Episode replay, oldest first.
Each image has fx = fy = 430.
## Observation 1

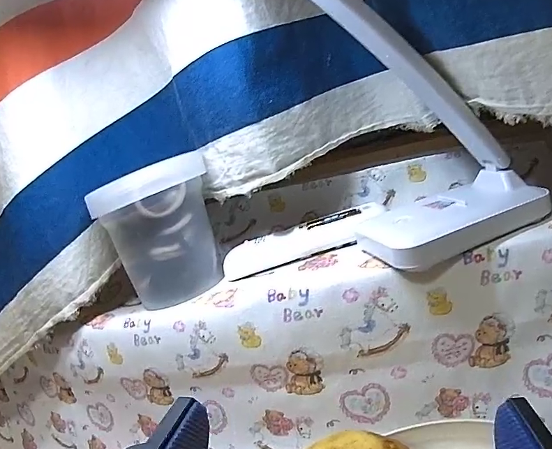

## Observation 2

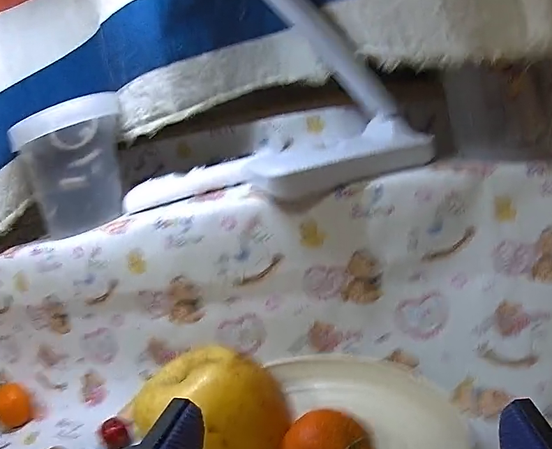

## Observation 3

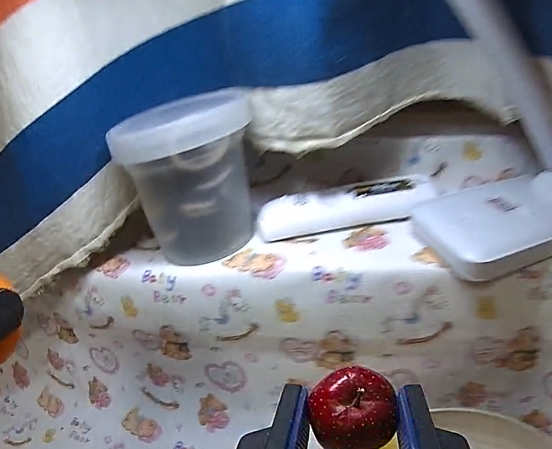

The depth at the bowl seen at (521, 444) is 9.4 inches.
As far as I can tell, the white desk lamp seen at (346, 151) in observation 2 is 11.2 inches from the camera.
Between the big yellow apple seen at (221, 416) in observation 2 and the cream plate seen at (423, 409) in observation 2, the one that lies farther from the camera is the cream plate.
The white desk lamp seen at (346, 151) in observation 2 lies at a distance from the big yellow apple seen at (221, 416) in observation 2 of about 7.2 inches.
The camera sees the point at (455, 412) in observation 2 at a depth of 8.0 inches.
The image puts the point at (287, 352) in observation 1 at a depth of 11.3 inches.
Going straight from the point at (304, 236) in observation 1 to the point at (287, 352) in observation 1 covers 3.6 inches.
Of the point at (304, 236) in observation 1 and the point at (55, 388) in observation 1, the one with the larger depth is the point at (55, 388) in observation 1.
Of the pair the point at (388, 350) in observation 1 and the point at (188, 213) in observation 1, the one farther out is the point at (188, 213) in observation 1.
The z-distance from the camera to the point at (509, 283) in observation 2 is 9.8 inches.
